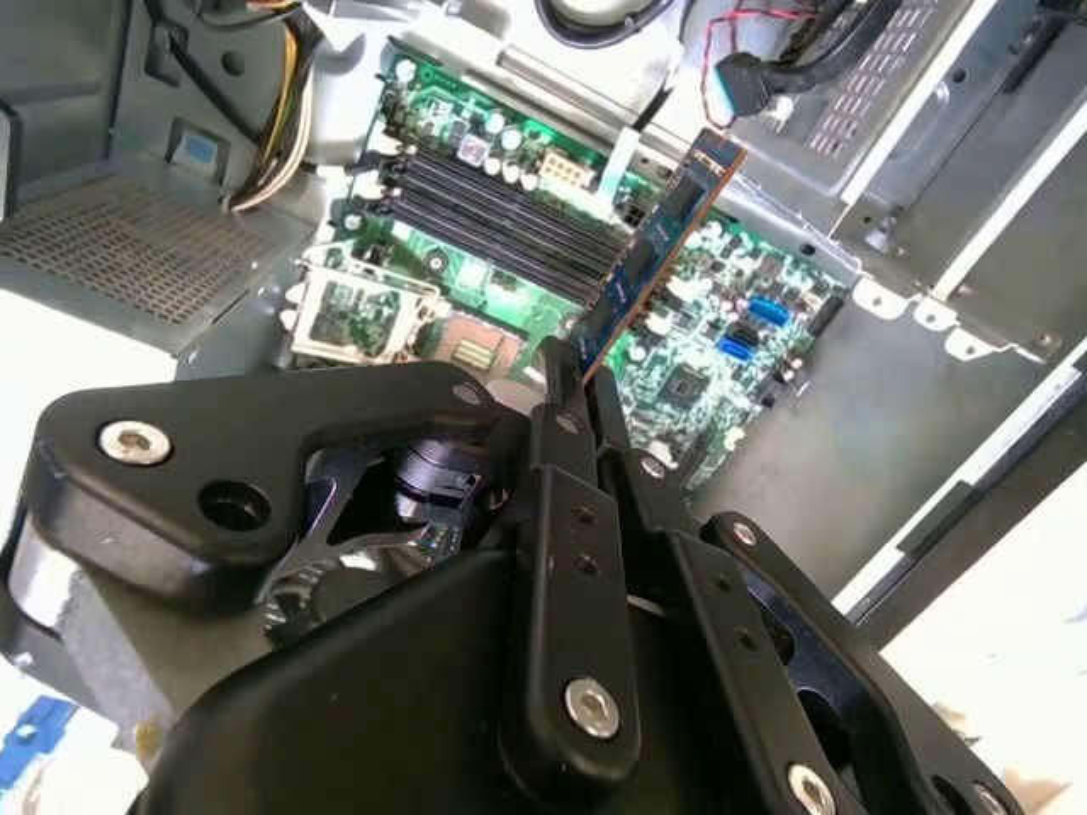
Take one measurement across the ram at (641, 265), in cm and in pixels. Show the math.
Real span ≈ 5.8 cm
Endpoints: (581, 356), (726, 139)
Apparent span = √((726 - 581)² + (356 - 139)²) = 261 px
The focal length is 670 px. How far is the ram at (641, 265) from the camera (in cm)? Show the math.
Depth = focal length × real span / apparent span = 670 × 5.8 / 261 = 14.9 cm
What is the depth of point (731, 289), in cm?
33.9
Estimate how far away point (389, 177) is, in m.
0.303
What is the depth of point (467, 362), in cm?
35.8
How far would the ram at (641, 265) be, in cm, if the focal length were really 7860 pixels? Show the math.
Depth = focal length × real span / apparent span = 7860 × 5.8 / 261 = 174.7 cm
